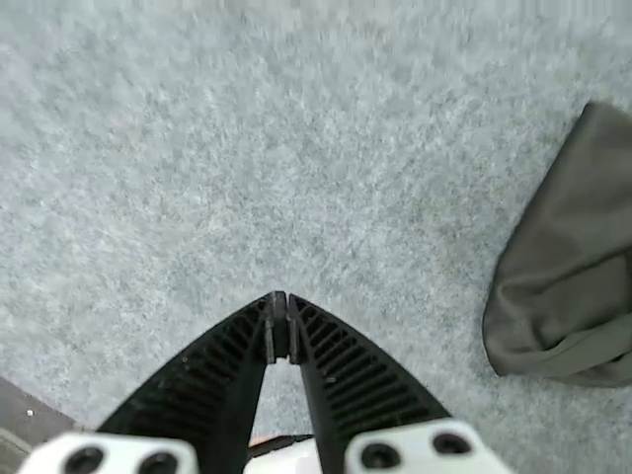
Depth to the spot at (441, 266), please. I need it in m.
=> About 0.258 metres.
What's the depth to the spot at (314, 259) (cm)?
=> About 25.9 centimetres from the camera.
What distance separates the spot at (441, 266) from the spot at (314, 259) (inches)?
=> I get 2.9 inches.
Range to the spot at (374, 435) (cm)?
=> Somewhere near 7.4 centimetres.
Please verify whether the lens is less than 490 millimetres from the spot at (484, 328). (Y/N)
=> Y.
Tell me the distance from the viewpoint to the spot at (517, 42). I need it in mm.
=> Maybe 231 millimetres.
